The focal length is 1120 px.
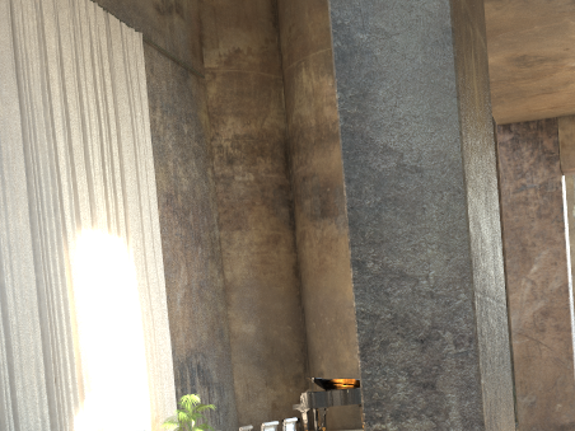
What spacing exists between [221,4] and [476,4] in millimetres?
23622

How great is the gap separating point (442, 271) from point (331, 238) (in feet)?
73.5

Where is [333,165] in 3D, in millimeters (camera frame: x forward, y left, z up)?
(26518, -1073, 1093)

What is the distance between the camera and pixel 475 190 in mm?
4316

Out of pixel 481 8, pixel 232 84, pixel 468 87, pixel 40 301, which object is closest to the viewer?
pixel 468 87

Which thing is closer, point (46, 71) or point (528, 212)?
point (528, 212)

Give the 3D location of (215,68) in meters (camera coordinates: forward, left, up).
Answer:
(27.83, 1.66, 3.34)

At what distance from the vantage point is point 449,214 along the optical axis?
407cm

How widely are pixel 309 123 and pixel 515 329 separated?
52.8 ft

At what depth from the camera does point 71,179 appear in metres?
20.0

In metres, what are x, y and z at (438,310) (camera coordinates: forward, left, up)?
(4.04, -0.54, -0.33)

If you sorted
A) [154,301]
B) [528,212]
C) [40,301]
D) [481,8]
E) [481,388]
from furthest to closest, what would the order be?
[154,301], [40,301], [528,212], [481,8], [481,388]

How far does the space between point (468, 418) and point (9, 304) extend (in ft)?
46.6

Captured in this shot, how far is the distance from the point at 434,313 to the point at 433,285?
0.33 feet

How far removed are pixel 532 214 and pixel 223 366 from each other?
1547 cm

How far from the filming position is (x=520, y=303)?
453 inches

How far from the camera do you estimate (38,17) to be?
1970cm

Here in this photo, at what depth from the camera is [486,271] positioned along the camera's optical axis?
14.6ft

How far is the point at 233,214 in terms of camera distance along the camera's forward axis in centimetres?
2733

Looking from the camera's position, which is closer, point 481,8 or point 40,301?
point 481,8

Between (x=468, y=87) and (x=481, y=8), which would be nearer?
(x=468, y=87)

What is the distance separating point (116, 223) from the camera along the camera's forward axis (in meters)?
21.4

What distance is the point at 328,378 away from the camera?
26338 mm
